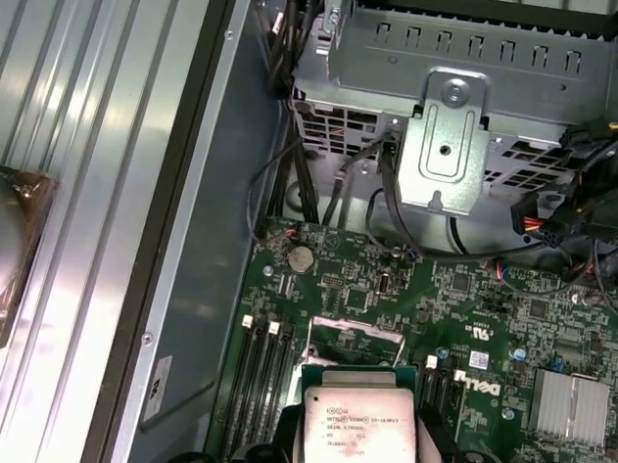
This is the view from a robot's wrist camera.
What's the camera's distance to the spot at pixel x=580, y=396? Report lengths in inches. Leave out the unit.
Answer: 10.8
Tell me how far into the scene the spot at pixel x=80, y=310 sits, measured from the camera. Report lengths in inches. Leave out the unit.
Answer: 13.2
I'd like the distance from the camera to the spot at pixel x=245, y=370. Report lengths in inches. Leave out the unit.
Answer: 11.5
